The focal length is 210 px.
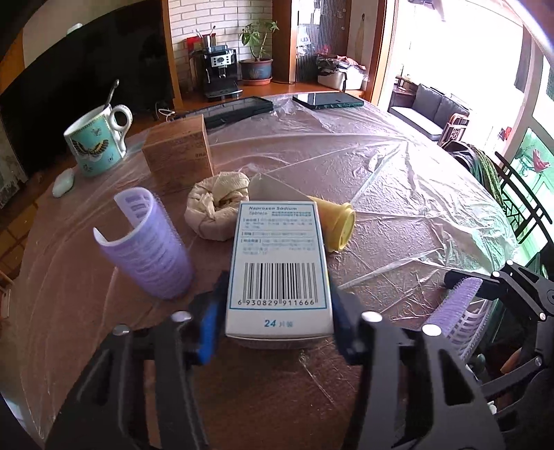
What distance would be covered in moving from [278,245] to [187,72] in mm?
1670

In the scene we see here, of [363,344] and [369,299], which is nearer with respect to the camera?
[363,344]

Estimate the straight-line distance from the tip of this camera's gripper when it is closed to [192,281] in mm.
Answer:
58

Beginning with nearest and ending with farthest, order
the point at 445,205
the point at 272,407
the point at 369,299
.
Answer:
the point at 272,407 < the point at 369,299 < the point at 445,205

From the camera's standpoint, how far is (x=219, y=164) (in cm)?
21.5

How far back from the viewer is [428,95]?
1.63m

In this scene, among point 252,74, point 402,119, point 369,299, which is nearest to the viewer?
point 369,299

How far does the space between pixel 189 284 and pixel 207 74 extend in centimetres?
127.5

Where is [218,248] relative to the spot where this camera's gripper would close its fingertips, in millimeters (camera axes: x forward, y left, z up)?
(24, 42, 18)

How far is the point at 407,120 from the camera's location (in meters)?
1.67

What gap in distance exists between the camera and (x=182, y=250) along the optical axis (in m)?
0.12

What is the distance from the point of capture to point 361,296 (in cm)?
13.1

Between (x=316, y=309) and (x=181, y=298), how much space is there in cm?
9.4

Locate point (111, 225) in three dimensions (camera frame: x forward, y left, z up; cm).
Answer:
(16.4, 16.2, 0.0)

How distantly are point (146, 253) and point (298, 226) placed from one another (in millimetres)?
77

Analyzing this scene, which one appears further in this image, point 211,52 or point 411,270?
point 211,52

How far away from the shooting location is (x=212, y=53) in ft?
2.89

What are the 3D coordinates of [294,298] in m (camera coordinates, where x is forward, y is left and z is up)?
(0.085, -0.008, -0.031)

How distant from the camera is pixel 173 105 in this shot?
1.03 meters

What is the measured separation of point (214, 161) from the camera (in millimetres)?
218

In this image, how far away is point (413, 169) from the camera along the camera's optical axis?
22.7cm

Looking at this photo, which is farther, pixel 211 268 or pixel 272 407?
pixel 211 268

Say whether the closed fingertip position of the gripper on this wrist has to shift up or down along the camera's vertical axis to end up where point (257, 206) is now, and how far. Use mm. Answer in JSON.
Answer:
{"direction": "up", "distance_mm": 45}

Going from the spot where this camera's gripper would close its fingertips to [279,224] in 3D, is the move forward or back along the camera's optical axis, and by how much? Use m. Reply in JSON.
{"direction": "back", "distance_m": 0.024}

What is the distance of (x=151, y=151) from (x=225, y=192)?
7.8cm

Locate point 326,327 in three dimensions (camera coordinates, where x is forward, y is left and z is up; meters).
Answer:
(0.077, -0.021, -0.041)

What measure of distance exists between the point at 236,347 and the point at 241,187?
112 millimetres
